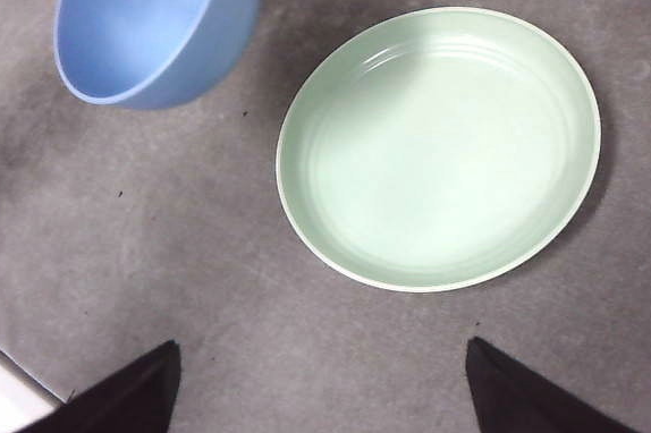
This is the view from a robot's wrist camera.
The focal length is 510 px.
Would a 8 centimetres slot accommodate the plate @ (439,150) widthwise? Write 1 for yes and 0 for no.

0

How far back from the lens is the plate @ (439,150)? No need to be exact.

Roughly 34 centimetres

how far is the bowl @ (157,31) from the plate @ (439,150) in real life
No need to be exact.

Roughly 20 centimetres

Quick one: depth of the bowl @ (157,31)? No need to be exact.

Roughly 33 centimetres

